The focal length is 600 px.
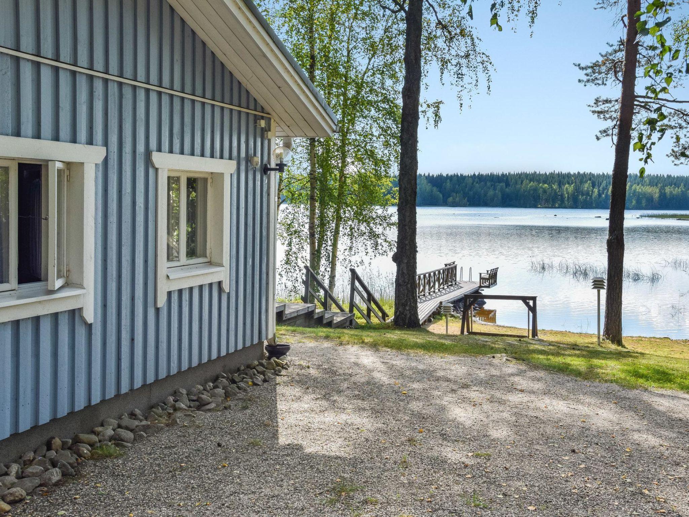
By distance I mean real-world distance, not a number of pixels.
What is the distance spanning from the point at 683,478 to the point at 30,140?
208 inches

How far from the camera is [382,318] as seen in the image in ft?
51.9

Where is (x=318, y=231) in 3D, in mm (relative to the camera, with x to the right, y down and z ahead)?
(-831, -874, 19219)

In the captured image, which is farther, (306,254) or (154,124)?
(306,254)

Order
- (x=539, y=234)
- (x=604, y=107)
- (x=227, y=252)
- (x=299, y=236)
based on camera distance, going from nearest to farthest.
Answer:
(x=227, y=252) < (x=604, y=107) < (x=299, y=236) < (x=539, y=234)

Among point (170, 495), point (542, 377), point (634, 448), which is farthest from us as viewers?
point (542, 377)

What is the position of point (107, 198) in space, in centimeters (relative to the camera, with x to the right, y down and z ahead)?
(-190, -48, 477)

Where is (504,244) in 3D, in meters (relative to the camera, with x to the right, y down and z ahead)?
(13.82, -1.20, 51.31)

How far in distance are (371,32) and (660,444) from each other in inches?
620

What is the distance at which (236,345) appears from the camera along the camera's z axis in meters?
6.76

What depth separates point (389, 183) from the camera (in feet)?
65.7

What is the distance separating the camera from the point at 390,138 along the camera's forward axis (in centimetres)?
1880

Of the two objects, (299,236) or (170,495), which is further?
(299,236)

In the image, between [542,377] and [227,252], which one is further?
[542,377]

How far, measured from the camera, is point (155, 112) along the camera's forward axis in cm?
529

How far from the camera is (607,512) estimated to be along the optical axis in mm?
3908

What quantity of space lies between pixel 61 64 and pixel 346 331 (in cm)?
785

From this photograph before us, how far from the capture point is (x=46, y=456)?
4.25 meters

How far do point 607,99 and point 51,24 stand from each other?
49.3 ft

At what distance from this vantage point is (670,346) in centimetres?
1395

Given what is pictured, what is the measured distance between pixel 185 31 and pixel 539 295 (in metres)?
24.6

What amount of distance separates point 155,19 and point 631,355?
9.54 m

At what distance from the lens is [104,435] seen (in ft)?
15.6
